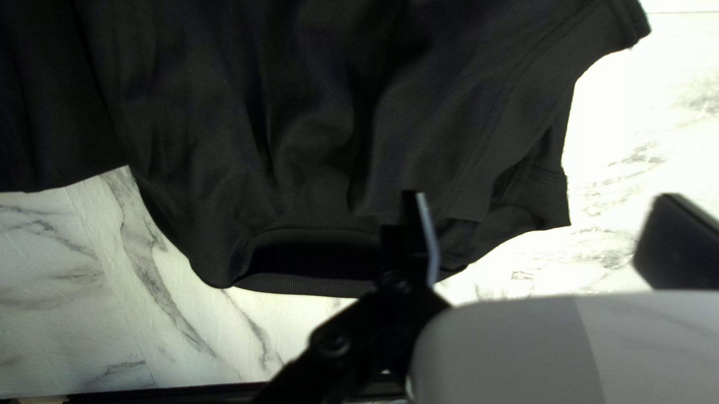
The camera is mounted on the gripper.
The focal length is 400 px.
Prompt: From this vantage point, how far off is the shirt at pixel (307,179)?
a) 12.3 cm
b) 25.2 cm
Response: b)

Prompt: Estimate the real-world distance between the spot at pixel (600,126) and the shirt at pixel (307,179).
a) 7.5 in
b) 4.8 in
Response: a)

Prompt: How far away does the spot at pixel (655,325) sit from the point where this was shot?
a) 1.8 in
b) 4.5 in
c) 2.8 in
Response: c)

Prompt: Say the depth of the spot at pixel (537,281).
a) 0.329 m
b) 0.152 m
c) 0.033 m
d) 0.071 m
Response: a)

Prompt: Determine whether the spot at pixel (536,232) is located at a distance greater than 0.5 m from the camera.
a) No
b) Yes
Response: a)

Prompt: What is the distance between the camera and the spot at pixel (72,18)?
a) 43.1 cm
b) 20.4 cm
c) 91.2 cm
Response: b)

